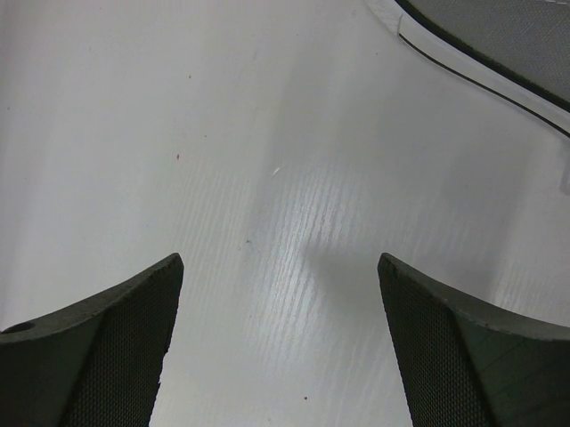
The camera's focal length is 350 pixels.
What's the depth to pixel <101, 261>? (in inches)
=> 10.8 in
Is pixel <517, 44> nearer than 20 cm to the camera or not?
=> yes
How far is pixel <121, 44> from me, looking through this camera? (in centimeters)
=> 27.6 cm
